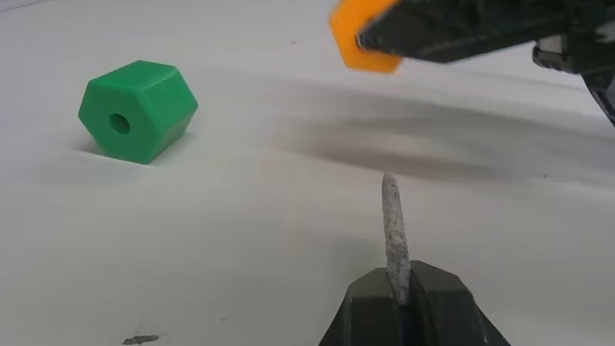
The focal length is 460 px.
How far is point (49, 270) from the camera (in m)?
0.123
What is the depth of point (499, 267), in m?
0.145
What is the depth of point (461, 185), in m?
0.185
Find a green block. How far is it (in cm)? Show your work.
Pixel: (138, 108)
Opposite edges: (96, 139), (181, 75)
Size in the image = √((181 − 96)² + (139 − 75)²) = 106 px
Actual size ≈ 3.9 cm
Depth = focal length × actual size ÷ size in the image = 460 × 3.9 ÷ 106 = 16.9 cm
